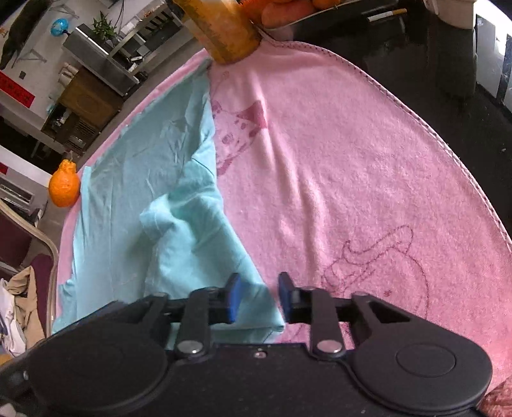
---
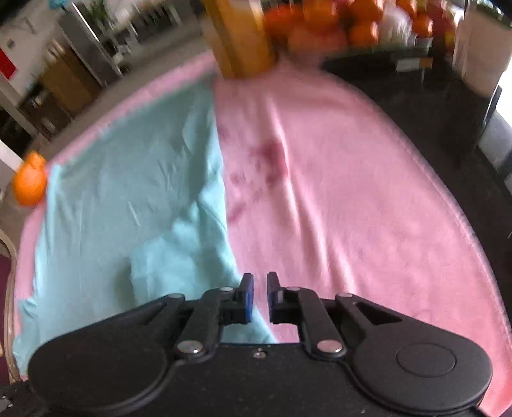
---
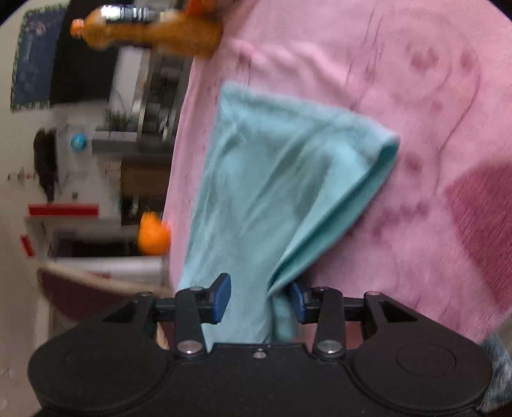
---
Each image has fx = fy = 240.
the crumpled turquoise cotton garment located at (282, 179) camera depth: 0.17 m
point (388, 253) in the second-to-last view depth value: 0.17 m
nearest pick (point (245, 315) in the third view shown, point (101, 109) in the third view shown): point (245, 315) in the third view shown
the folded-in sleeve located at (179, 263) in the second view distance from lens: 0.21 m
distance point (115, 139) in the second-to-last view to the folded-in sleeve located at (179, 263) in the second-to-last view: 0.29 m
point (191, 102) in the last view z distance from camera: 0.46 m
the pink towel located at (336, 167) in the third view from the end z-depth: 0.18 m
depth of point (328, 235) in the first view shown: 0.16 m
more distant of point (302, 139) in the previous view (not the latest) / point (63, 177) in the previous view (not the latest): point (63, 177) in the previous view (not the latest)
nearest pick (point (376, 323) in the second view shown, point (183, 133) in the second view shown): point (376, 323) in the second view shown
